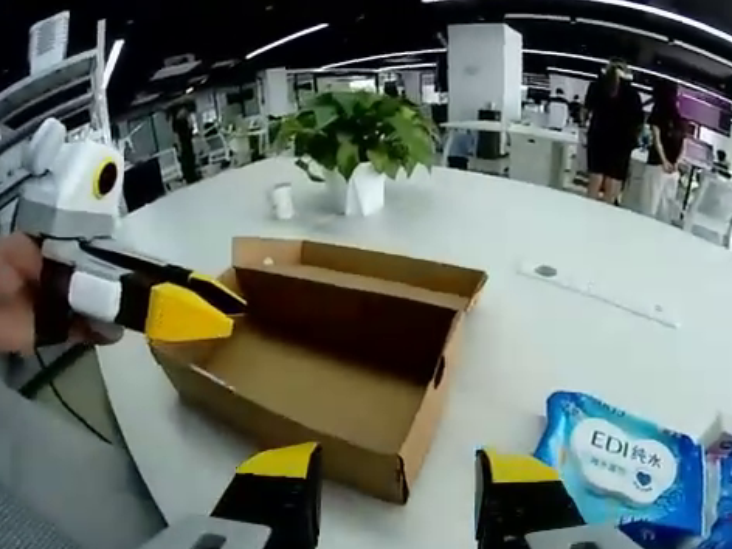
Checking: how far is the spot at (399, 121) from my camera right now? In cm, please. Estimated at 62.2 cm.
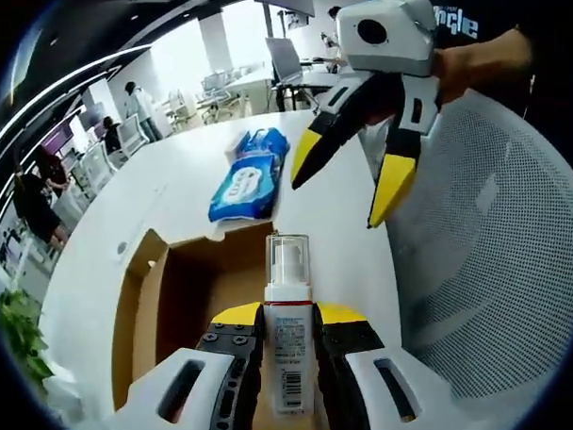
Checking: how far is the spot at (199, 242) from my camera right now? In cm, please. Estimated at 23.8 cm.
